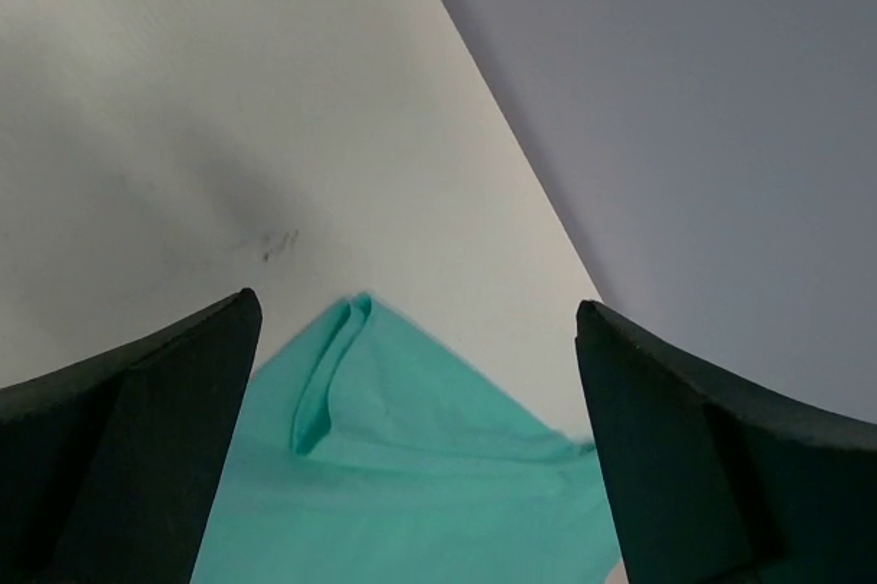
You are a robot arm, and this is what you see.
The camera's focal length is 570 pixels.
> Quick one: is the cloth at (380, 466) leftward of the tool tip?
yes
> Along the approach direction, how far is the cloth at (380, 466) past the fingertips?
About 4.9 cm along the axis.
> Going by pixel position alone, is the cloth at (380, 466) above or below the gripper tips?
The cloth at (380, 466) appears below the gripper tips in the image.
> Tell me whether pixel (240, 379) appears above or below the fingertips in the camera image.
In the camera image, pixel (240, 379) is below the fingertips.
